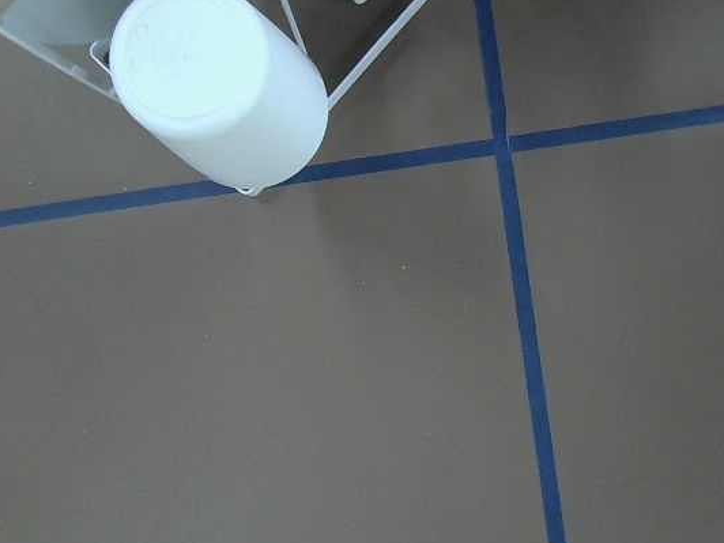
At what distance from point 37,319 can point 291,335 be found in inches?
6.34

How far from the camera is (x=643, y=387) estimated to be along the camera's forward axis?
0.364m

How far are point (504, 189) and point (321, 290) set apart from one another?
4.91 inches

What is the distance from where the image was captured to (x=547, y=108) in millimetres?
368

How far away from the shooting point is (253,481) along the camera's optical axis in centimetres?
38.9

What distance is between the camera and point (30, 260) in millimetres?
403

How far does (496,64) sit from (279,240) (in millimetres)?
167

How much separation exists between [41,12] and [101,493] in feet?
0.914

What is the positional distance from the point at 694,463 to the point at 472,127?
23.6cm

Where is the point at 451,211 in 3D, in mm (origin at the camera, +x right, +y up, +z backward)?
(53, 36, -375)

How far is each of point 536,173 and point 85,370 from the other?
30.1 cm

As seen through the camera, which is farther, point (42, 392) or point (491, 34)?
point (42, 392)

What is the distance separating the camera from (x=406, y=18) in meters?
0.373

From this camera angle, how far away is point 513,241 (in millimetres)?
371

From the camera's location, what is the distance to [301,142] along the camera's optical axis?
0.910 ft

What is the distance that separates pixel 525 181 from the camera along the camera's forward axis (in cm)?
37.0

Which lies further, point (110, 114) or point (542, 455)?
point (110, 114)

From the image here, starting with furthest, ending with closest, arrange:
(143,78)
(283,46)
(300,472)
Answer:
1. (300,472)
2. (283,46)
3. (143,78)

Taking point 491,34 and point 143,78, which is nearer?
point 143,78

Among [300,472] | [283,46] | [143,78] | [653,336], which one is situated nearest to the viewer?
[143,78]

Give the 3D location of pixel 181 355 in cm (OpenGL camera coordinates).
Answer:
(-11.0, -5.2, -39.3)

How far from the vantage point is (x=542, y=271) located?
1.212ft

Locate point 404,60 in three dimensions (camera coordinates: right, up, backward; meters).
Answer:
(0.026, 0.127, -0.377)
